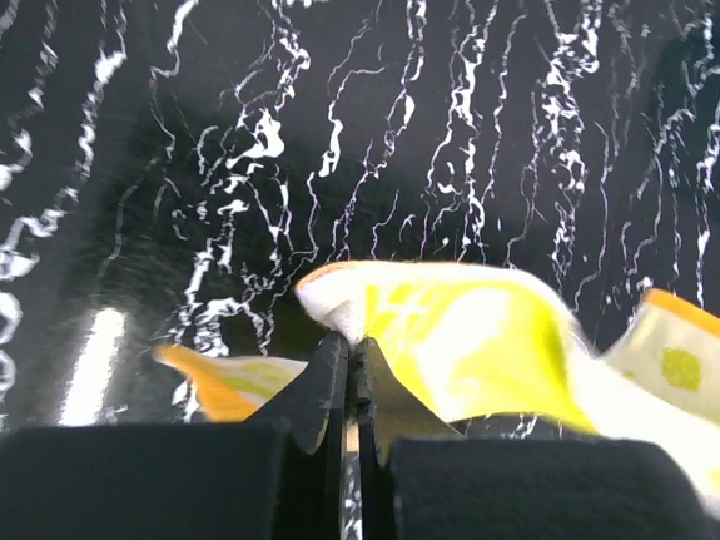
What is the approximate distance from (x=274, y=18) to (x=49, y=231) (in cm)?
24.2

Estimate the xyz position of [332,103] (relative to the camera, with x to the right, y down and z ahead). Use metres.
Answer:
(-0.023, -0.140, 0.412)

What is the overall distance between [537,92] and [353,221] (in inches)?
9.47

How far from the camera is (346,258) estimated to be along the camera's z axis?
1.314ft

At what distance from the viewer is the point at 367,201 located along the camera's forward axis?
1.352 ft

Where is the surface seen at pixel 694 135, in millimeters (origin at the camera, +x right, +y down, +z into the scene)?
(380, -152, 550)

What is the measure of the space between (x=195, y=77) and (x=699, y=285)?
1.785 ft

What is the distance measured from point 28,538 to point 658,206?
0.60m

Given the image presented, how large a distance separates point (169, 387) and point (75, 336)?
72mm

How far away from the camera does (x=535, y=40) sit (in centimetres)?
49.1

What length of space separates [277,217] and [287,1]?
7.27 inches

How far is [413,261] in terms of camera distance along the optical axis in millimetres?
419

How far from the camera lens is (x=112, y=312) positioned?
0.34 metres

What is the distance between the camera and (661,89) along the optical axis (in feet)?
1.78

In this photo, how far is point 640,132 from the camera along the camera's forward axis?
52.4cm

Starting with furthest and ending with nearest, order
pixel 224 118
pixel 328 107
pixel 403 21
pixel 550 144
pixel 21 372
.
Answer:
pixel 550 144 > pixel 403 21 > pixel 328 107 > pixel 224 118 > pixel 21 372

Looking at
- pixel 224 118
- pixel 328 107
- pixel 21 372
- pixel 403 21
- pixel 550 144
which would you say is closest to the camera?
pixel 21 372

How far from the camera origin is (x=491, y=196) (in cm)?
45.2

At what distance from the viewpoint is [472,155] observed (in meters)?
0.45

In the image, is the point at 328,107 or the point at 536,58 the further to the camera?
the point at 536,58

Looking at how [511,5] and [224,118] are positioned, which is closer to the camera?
[224,118]

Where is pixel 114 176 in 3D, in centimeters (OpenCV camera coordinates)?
(-17.7, -6.8, 35.1)

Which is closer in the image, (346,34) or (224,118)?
(224,118)
